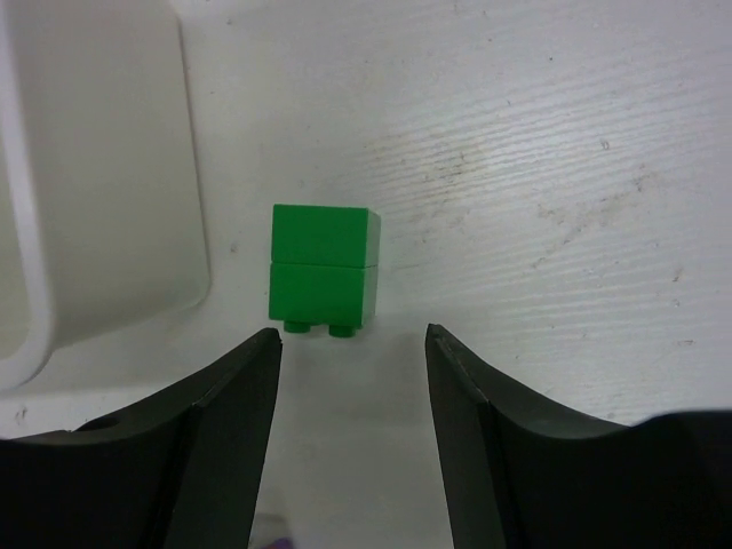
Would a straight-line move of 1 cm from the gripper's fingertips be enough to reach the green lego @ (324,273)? no
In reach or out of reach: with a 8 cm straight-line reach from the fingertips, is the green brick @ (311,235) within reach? yes
